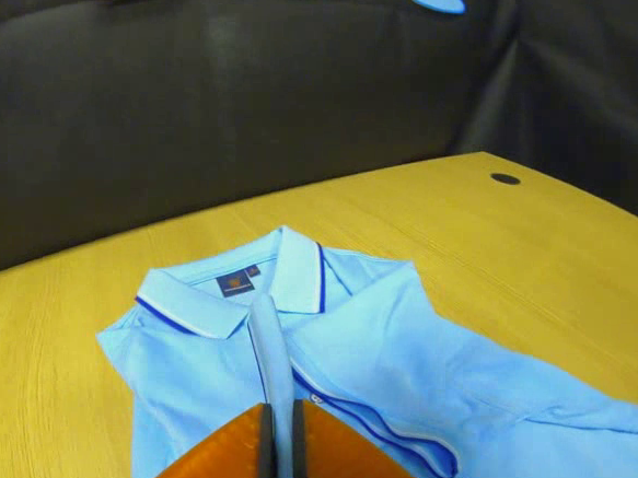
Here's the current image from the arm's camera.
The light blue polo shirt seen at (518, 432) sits 5.7in from the camera.
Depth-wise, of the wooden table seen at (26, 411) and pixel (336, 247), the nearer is the wooden table seen at (26, 411).
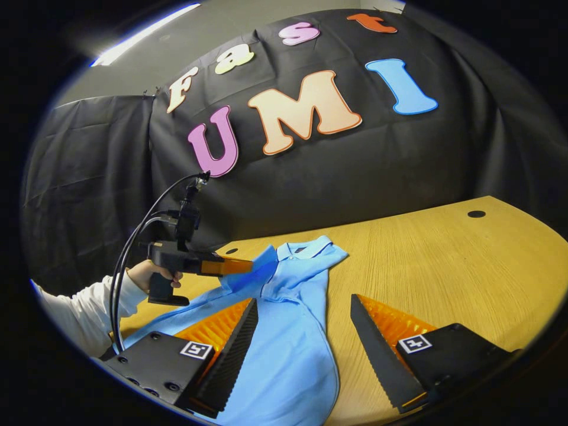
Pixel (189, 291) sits 16.6in from the camera.
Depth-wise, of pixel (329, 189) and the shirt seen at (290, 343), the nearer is the shirt seen at (290, 343).
